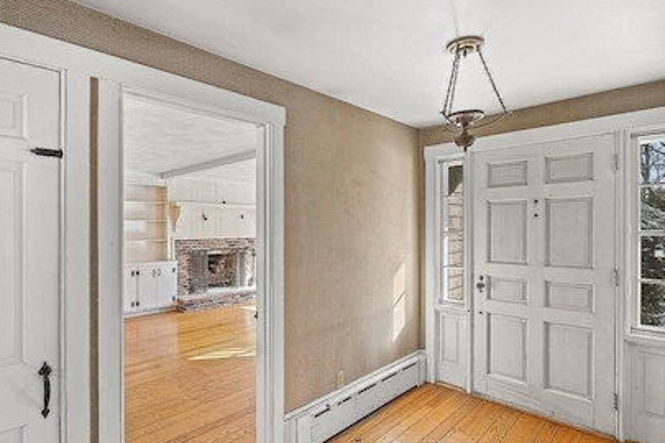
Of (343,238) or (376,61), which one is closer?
(376,61)

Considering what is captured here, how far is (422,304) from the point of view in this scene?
4191 millimetres

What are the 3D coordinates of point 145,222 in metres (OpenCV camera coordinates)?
(-3.37, 0.03, 7.80)

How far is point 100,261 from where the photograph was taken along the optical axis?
1.84 metres

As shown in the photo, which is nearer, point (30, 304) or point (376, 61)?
point (30, 304)

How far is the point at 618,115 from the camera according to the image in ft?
10.2

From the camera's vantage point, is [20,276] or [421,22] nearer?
[20,276]

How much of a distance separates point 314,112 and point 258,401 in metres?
1.91

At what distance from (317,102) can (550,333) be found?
2.41 metres

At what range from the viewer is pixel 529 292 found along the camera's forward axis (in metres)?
3.49

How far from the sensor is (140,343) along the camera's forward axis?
5486mm

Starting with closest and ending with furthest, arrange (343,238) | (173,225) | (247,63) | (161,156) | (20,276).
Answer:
(20,276) → (247,63) → (343,238) → (161,156) → (173,225)

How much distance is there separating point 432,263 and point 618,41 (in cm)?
222

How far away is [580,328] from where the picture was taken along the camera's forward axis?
10.7ft

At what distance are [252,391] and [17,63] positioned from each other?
3.14 meters

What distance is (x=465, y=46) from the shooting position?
2.29 meters

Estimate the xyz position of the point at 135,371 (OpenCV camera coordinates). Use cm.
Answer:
(-203, 154, 437)

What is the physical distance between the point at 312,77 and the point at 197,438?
254 centimetres

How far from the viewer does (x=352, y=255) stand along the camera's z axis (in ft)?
11.0

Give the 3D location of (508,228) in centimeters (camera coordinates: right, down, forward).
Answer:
(137, 7, 361)

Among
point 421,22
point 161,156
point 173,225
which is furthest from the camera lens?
point 173,225

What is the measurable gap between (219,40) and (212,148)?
10.7ft

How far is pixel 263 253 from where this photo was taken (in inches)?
104
